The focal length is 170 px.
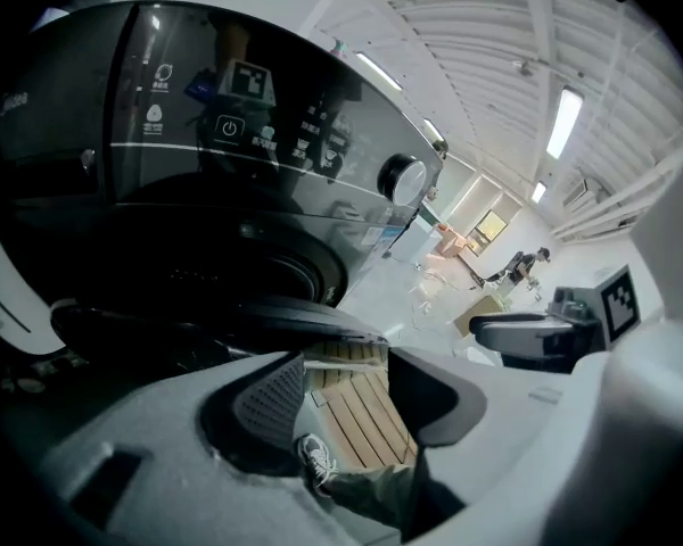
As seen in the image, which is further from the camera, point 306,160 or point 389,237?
point 389,237

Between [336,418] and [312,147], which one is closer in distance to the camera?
[312,147]

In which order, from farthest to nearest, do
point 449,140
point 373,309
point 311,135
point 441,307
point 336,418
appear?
1. point 449,140
2. point 441,307
3. point 373,309
4. point 336,418
5. point 311,135

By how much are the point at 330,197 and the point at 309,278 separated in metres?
0.155

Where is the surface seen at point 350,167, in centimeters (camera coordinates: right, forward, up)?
(0.8, 15.3, 10.4)

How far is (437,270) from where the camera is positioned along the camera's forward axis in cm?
330.5

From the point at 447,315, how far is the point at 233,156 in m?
2.797

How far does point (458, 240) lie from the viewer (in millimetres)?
3962

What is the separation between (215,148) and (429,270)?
11.455 feet

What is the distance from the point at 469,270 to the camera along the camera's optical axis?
463.9 cm

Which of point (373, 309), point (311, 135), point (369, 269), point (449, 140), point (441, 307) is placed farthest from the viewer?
point (449, 140)

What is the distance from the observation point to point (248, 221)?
0.142 metres

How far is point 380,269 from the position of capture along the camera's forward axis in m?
2.251

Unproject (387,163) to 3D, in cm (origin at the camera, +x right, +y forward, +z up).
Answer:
(5.2, 17.2, 12.6)

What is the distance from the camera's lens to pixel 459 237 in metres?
3.893

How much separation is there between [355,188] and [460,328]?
2.619 m

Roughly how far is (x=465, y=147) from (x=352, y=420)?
632.7 cm

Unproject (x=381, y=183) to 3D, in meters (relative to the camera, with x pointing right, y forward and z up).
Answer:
(0.049, 0.192, 0.109)

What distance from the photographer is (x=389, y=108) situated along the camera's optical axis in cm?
12.1

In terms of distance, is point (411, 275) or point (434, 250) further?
point (434, 250)

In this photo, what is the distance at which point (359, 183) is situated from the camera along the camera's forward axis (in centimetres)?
17.4

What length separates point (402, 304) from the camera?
1943 mm

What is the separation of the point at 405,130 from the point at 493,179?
6.536 m
